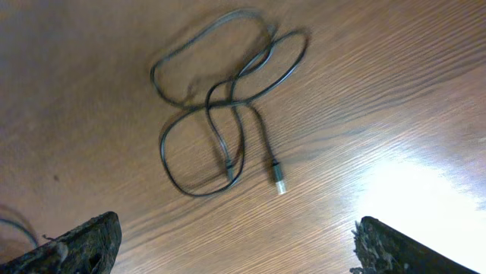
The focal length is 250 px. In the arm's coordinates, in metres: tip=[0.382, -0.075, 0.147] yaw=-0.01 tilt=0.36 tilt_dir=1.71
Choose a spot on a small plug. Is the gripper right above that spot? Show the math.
Small plug: at (276, 164)
Spot straight below the gripper: (250, 161)
Offset right in the image ≈ 0.025 m
Offset up in the image ≈ -0.003 m
Image right, in the arm's axes = (cos(yaw), sin(yaw)) = (cos(-0.01), sin(-0.01)) = (1.000, -0.010)
Image up, in the arm's axes = (-sin(yaw), cos(yaw)) = (0.010, 1.000)
Move = offset right × image right + offset up × image up = 0.025 × (1.000, -0.010) + (-0.003) × (0.010, 1.000) = (0.025, -0.003) m
New position = tip + move = (0.382, -0.075) + (0.025, -0.003) = (0.407, -0.078) m
Length of the move = √(0.025² + (-0.003)²) = 0.025 m
Lined up (within 0.02 m)? 0.025 ≥ 0.02, so no
